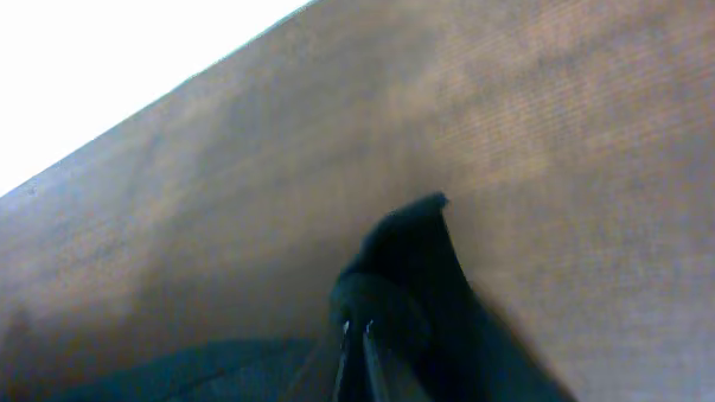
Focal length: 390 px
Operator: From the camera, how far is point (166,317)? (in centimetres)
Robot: 25.1 centimetres
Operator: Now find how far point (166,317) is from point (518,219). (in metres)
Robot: 0.223 metres
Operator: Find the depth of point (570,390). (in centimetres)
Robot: 13.9 centimetres
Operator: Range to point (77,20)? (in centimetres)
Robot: 23.3 centimetres
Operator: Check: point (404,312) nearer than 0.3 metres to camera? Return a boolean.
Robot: true
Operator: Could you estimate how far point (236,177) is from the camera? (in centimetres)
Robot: 24.1 centimetres
